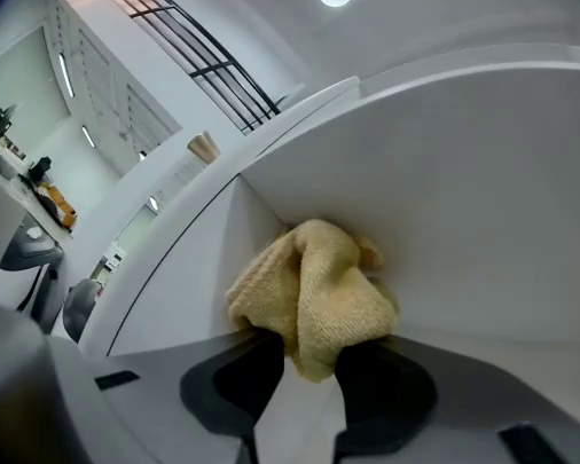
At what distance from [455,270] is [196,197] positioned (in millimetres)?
145

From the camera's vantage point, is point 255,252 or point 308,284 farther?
point 255,252

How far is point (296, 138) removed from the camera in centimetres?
6.7

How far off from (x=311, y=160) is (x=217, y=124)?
194.0cm

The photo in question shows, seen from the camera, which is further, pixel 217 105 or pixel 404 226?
pixel 217 105

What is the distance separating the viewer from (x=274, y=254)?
9.1 centimetres

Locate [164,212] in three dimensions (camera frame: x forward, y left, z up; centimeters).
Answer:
(7.7, 6.2, 1.0)

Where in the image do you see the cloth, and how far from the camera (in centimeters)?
[312,291], 7.3 centimeters

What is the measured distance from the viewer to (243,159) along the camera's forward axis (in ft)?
0.339

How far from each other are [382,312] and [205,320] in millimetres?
90

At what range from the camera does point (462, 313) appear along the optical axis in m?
0.089

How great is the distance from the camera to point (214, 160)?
0.318ft

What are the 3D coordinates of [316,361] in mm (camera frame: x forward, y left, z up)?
(74, -12, -66)

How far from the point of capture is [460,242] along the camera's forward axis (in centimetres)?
5.5

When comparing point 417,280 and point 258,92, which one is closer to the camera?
point 417,280

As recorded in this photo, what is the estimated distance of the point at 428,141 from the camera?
0.130ft

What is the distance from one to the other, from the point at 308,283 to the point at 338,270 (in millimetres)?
16

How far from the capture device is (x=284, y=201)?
0.334 feet

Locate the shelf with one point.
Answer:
(495,182)
